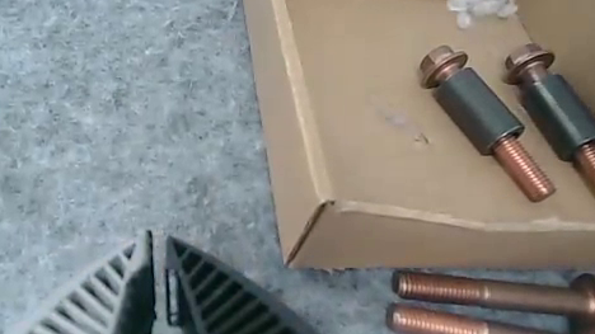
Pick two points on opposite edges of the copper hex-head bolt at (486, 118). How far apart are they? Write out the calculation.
Physical size ≈ 7.6 cm
Endpoints: (428, 52), (552, 192)
Apparent size = √((552 - 428)² + (192 - 52)²) = 187 px
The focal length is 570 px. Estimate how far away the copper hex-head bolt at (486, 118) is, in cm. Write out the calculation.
Depth = focal length · physical size / apparent size = 570 · 7.6 / 187 = 23.2 cm
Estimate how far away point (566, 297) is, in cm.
19.6
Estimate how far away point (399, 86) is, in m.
0.254
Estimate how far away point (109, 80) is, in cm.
23.8
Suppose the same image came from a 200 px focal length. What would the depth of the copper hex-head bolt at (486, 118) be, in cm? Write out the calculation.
Depth = focal length · physical size / apparent size = 200 · 7.6 / 187 = 8.1 cm
